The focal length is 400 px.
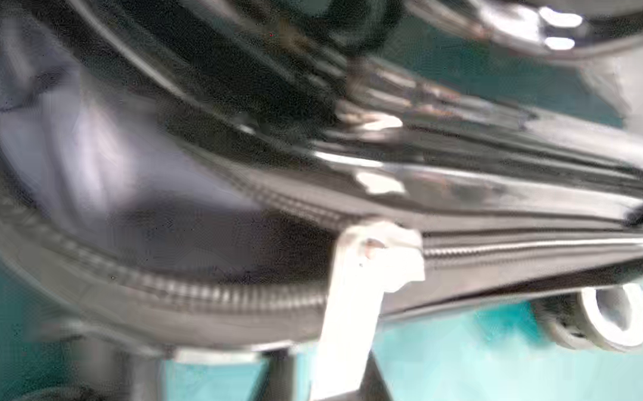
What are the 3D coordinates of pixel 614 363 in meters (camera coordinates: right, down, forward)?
(0.241, 0.123, 0.349)

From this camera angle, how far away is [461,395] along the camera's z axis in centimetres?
24.0

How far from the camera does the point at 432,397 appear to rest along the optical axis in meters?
0.228

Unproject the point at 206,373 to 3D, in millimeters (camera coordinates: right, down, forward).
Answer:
(-44, 61, 164)

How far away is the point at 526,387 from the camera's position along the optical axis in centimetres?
27.5

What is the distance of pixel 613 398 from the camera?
0.333m

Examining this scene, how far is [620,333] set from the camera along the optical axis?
0.241 m

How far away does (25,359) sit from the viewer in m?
0.135

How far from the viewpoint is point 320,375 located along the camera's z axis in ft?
0.250

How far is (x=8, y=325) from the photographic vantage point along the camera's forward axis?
134 millimetres

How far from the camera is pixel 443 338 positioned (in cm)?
24.4

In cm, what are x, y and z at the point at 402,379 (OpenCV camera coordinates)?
(4.2, 8.4, 21.9)
